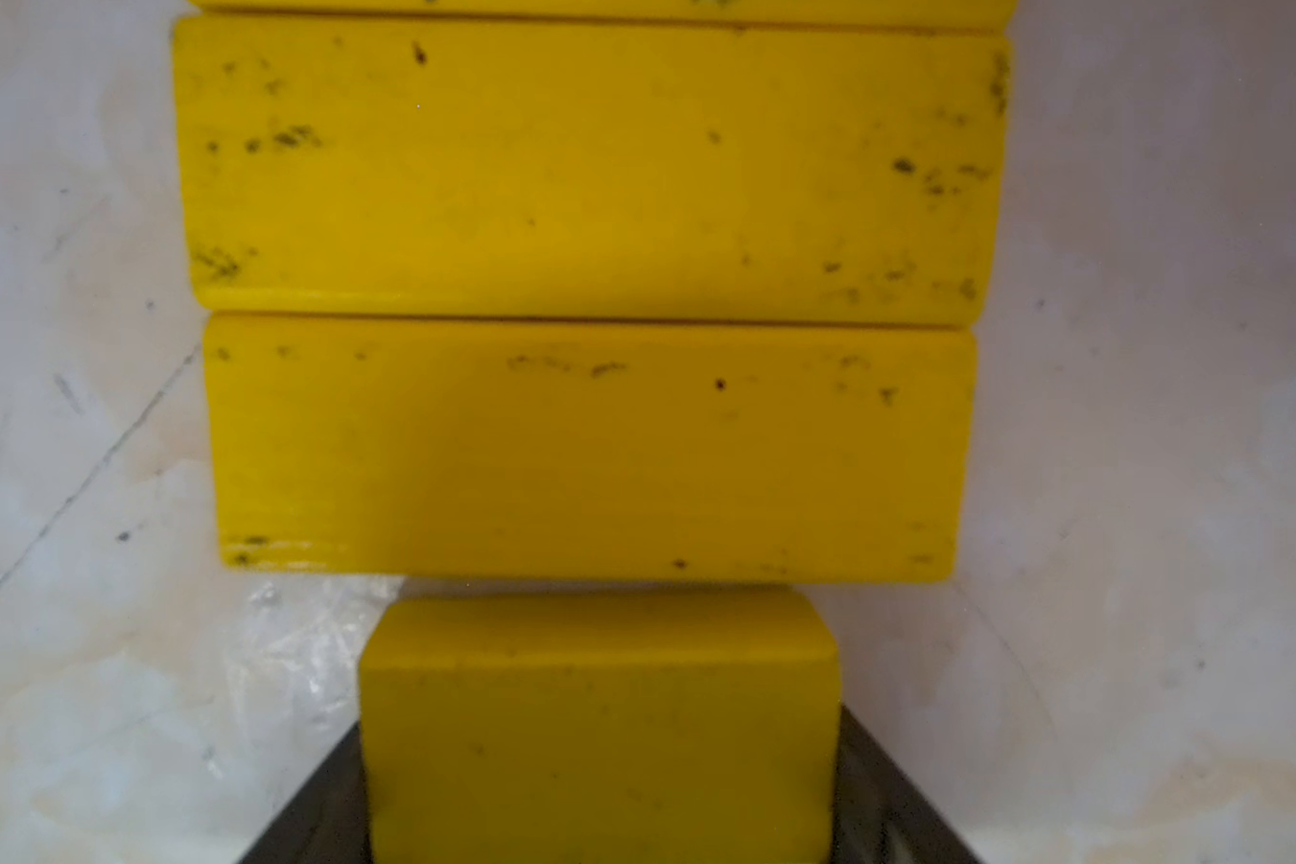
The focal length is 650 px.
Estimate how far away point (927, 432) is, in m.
0.078
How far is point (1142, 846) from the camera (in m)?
0.104
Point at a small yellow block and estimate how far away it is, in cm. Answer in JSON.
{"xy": [591, 731], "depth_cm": 8.1}
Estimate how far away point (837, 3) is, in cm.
7.1
